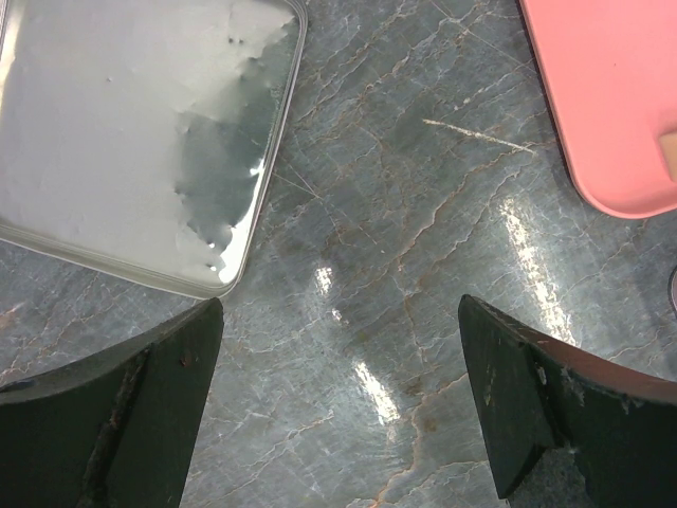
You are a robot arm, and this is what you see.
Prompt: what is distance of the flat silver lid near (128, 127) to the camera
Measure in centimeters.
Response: Approximately 24.7 centimeters

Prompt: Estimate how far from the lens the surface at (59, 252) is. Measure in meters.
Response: Approximately 0.259 meters

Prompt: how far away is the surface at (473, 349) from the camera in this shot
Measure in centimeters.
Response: Approximately 13.4 centimeters

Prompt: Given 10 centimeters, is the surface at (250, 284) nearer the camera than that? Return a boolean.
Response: False

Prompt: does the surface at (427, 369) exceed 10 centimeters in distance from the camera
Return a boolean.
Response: True

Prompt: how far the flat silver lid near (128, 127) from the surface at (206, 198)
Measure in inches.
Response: Approximately 2.5 inches

